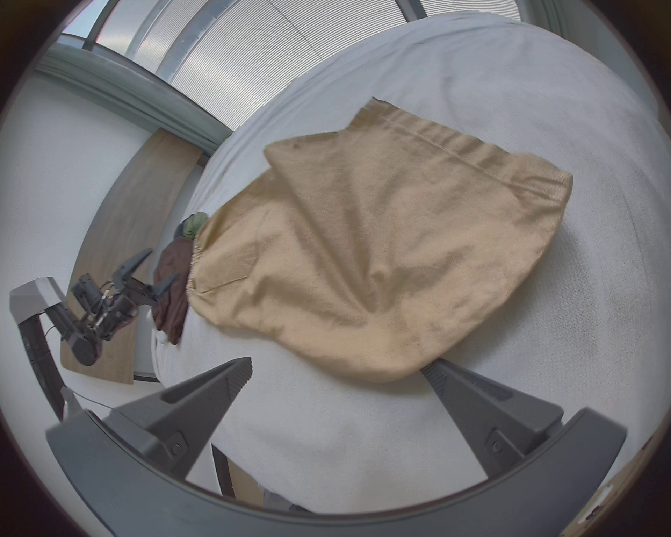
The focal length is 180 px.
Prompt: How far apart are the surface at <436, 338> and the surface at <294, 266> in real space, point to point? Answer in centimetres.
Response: Approximately 13.6 cm

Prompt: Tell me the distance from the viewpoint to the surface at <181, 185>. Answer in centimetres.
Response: Approximately 86.2 cm

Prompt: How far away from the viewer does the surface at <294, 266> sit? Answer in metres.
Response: Approximately 0.175 m

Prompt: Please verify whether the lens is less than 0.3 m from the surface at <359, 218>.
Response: Yes

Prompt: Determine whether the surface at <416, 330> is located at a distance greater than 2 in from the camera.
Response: Yes

